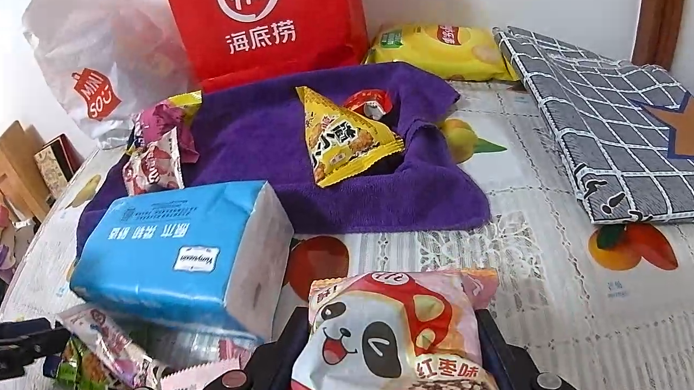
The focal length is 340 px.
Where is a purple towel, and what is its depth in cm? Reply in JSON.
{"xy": [396, 199], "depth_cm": 21.4}
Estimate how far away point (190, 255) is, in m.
0.152
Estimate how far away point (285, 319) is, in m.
0.191
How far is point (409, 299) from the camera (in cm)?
9.3
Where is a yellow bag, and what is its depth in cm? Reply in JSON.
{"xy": [439, 50], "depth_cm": 35.6}
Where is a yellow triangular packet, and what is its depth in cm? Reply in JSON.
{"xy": [342, 139], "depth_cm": 21.5}
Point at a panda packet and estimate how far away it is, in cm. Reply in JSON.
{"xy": [396, 361], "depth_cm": 7.9}
